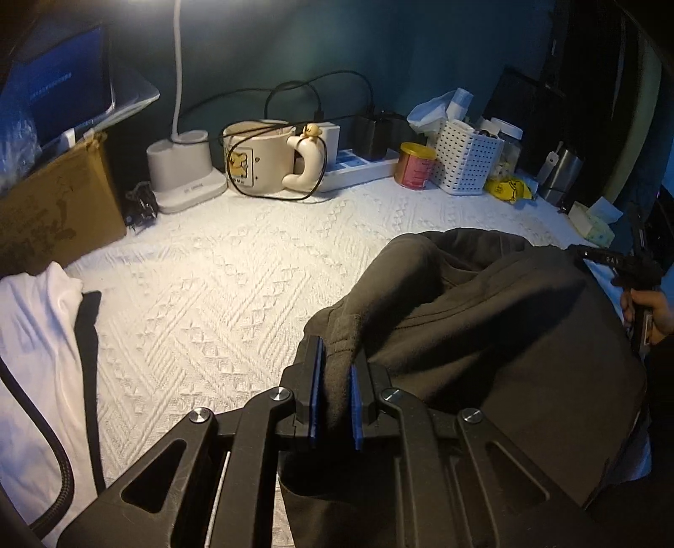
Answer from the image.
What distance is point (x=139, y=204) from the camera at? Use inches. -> about 9.4 in
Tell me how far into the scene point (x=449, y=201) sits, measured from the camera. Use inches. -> about 14.5 in
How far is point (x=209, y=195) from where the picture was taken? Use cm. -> about 29.4 cm
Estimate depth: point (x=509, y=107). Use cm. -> about 38.3 cm
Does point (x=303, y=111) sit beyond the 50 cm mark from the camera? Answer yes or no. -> no
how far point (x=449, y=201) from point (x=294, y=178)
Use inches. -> about 9.4 in
